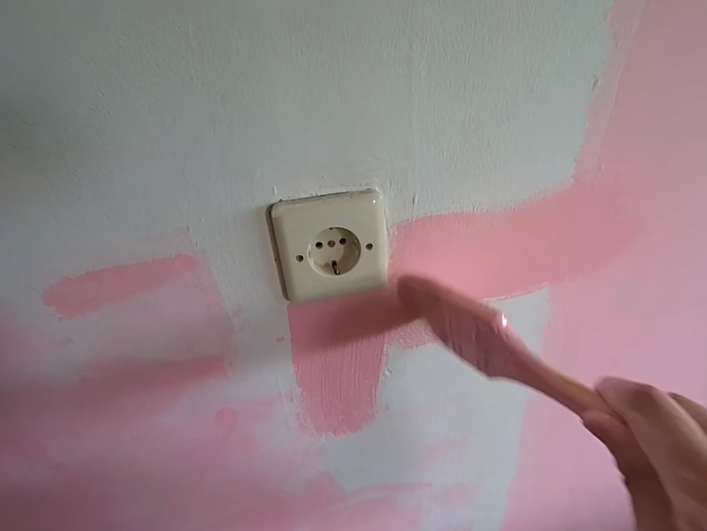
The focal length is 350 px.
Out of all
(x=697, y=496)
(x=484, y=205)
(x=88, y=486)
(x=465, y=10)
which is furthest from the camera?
(x=88, y=486)

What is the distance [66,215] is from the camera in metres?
0.24

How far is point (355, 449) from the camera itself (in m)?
0.36

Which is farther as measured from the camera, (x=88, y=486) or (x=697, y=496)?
(x=88, y=486)

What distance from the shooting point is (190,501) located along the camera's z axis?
0.35 metres

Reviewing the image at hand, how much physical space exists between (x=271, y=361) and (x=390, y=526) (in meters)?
0.30

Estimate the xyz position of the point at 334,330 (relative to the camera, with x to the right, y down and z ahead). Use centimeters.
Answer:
(-1.6, 5.5, 29.3)

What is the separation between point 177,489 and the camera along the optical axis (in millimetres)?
347

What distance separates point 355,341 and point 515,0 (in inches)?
10.45

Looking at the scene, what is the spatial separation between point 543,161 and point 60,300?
0.36 meters

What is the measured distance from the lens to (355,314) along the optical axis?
0.948 ft

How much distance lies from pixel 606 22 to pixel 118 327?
15.68 inches

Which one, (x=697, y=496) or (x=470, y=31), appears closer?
(x=697, y=496)

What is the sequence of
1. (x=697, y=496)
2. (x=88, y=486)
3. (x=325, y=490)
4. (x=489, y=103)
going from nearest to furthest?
(x=697, y=496) → (x=489, y=103) → (x=88, y=486) → (x=325, y=490)

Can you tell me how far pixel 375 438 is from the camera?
0.36m

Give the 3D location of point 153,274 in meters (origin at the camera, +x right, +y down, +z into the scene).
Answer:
(-0.141, 0.006, 0.244)

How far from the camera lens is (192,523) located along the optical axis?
1.213 ft

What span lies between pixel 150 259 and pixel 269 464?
0.789 feet

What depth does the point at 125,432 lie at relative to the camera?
312 mm

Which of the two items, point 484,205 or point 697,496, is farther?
point 484,205

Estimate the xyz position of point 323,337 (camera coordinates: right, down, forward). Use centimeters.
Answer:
(-2.6, 6.1, 29.4)

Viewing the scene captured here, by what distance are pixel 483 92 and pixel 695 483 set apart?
0.745ft

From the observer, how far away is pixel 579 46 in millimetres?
234
